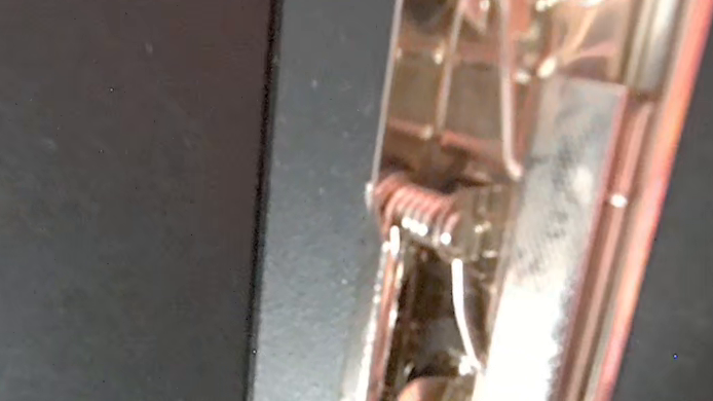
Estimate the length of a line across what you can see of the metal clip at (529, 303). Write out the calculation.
True size ~ 3.2 cm
Edges: (377, 263), (628, 329)
Apparent size = sqrt((628 - 377)**2 + (329 - 263)**2) = 260 px
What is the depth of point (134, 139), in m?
0.094
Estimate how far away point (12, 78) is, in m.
0.083
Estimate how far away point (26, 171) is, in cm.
8.8
